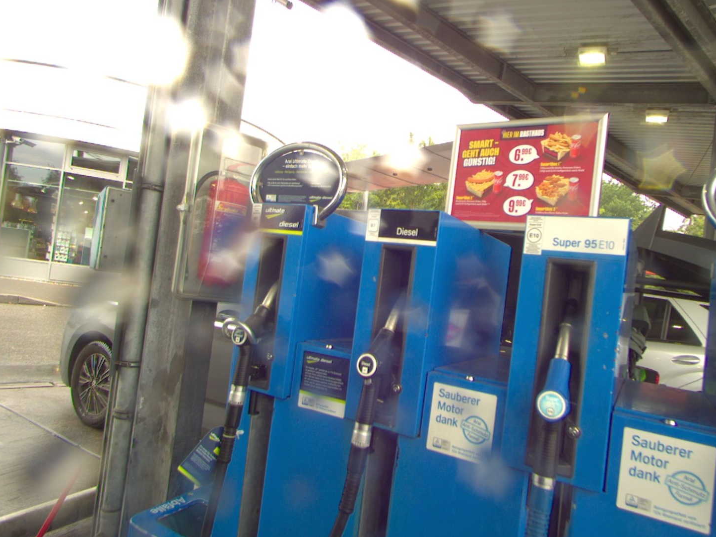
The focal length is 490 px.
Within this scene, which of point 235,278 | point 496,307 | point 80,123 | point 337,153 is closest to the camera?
point 337,153

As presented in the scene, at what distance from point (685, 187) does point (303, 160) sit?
51.5 ft

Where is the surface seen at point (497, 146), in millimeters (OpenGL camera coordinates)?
(368, 310, -1281)

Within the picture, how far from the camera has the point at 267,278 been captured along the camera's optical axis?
6.93 feet

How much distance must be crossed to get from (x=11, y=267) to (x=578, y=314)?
593 inches

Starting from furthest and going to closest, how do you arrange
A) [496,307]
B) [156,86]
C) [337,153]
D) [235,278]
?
[156,86]
[235,278]
[496,307]
[337,153]

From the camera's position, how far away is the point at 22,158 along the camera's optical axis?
16.3m

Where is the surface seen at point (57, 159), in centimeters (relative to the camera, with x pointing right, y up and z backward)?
(-955, 335, -1583)

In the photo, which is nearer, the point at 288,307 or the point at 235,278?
the point at 235,278

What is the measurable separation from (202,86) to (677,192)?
49.3ft

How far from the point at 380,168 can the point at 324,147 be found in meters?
13.0

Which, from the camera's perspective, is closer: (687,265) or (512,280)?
(512,280)

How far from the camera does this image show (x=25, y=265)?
13.2 m

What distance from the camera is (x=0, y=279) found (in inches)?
476

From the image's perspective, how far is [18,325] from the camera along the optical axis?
25.5 ft

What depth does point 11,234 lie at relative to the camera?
45.0ft

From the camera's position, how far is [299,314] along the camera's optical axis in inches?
116

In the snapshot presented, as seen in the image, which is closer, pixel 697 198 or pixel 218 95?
pixel 218 95

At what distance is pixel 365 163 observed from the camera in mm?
13981

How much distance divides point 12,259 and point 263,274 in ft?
46.9

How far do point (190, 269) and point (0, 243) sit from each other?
14.9 m

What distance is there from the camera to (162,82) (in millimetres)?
2002

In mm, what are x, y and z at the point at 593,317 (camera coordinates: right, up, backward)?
(1055, -211, -2162)
